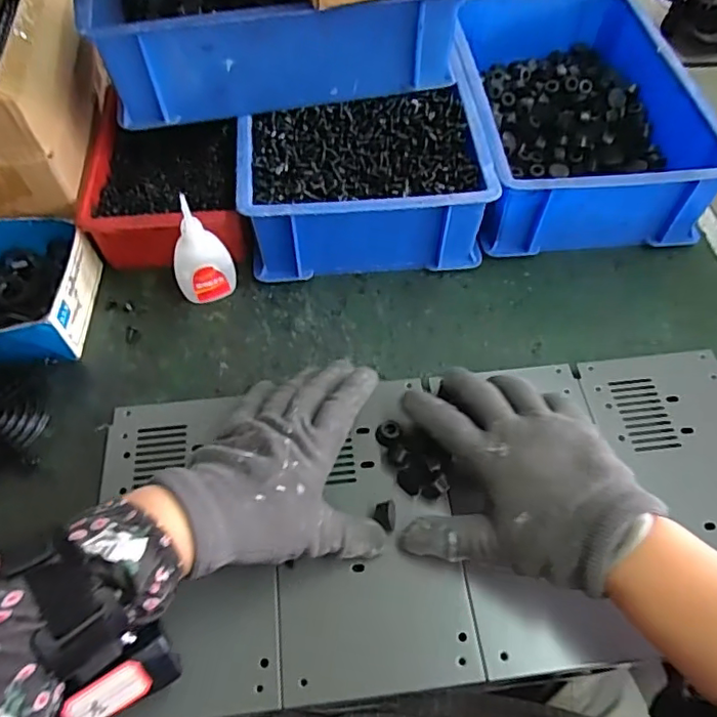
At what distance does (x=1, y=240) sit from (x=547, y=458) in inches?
18.26

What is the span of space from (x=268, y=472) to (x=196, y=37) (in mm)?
328

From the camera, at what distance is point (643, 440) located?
408 mm

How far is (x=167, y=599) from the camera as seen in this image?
28.0cm

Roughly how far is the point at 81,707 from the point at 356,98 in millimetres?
472

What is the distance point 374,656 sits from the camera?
1.094 feet

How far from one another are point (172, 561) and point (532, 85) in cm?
55.3

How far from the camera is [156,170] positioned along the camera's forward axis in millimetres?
525

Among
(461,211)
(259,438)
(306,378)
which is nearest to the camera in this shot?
(259,438)

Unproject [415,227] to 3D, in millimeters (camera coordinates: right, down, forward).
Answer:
(45, -104, 464)

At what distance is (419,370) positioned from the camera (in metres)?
0.452

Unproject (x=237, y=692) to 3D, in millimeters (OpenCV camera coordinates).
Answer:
(-68, 188, 321)

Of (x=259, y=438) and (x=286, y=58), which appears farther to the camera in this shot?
(x=286, y=58)

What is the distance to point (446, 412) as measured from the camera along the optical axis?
368 millimetres

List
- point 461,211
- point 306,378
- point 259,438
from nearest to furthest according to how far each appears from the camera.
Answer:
point 259,438
point 306,378
point 461,211

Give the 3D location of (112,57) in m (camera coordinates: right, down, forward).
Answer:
(-0.179, -0.218, 0.427)

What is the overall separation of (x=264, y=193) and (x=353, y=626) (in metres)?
0.317

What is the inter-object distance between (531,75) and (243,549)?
0.545m

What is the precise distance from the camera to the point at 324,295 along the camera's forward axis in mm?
492

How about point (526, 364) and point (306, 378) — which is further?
point (526, 364)

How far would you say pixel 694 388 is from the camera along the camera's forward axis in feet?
1.415

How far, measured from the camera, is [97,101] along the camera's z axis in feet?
1.836

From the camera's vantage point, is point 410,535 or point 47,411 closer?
point 410,535
